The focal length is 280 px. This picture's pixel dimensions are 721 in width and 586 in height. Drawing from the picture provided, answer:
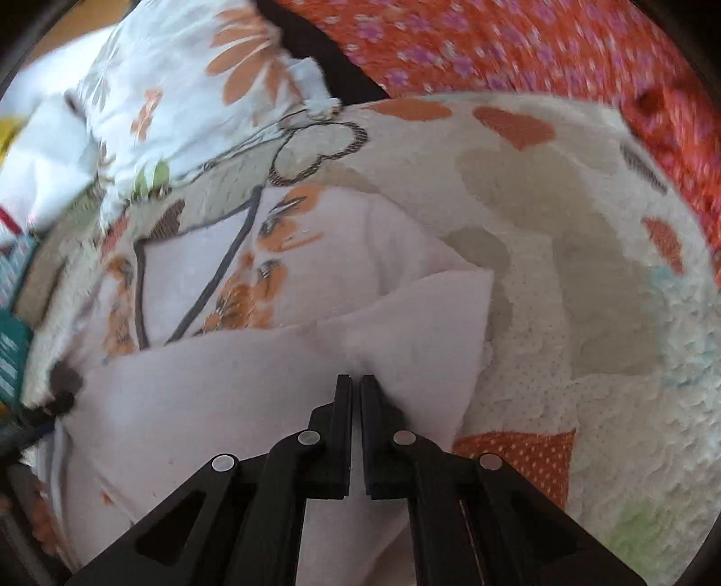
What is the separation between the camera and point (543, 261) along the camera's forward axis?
0.138 meters

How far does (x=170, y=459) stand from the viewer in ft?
0.423

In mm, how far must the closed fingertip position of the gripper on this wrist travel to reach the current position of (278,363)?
41

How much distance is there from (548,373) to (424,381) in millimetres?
68

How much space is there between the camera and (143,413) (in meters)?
0.146

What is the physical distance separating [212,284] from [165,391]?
0.272 feet

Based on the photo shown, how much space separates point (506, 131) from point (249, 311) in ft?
0.868

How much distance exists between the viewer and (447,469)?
6.4 cm

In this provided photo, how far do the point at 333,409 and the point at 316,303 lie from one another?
61 mm

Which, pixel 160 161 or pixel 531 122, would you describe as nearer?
pixel 531 122

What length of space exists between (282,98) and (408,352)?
0.319 metres

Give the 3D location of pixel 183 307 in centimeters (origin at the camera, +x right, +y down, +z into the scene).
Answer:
(-12.8, -0.1, 17.7)

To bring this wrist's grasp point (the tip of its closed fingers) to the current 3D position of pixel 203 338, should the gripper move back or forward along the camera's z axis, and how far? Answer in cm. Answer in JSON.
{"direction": "forward", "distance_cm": 2.6}

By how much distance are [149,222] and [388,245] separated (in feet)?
1.056

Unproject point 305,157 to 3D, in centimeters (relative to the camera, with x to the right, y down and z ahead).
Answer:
(-4.8, -14.4, 23.0)

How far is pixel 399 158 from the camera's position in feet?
0.647

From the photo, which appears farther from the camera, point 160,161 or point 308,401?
point 160,161

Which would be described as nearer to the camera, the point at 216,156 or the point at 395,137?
the point at 395,137

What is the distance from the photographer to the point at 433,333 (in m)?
0.115

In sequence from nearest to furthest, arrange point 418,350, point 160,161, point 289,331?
point 418,350 < point 289,331 < point 160,161

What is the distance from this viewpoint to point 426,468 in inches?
2.57

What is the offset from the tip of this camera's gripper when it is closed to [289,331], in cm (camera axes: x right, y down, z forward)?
(-3.5, -2.5, 0.9)

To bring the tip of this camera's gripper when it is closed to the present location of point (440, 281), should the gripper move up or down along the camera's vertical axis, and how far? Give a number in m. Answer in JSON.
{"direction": "up", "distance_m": 0.049}

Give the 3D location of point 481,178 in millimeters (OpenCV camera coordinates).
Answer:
(92, -96, 172)

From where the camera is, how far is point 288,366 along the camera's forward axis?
0.132 meters

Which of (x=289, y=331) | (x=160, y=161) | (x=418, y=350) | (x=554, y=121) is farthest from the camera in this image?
(x=160, y=161)

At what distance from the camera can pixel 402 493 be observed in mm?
66
